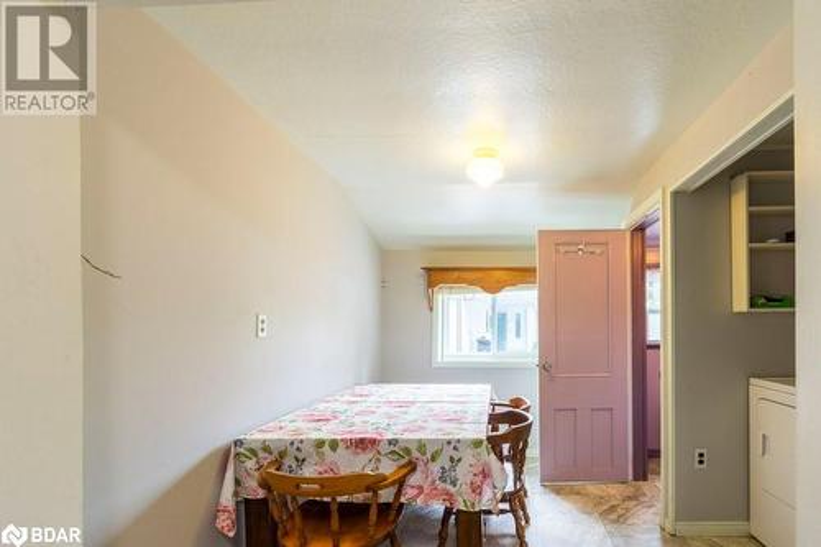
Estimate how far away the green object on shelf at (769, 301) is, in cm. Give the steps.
Endpoints: (750, 301), (794, 301)
Actual span ~ 23.2 cm
Span in pixels = 794 - 750 = 44 px
Focal length ~ 580 px
Distance from the camera = focal length * actual span / span in pixels = 580 * 23.2 / 44 = 305.8 cm
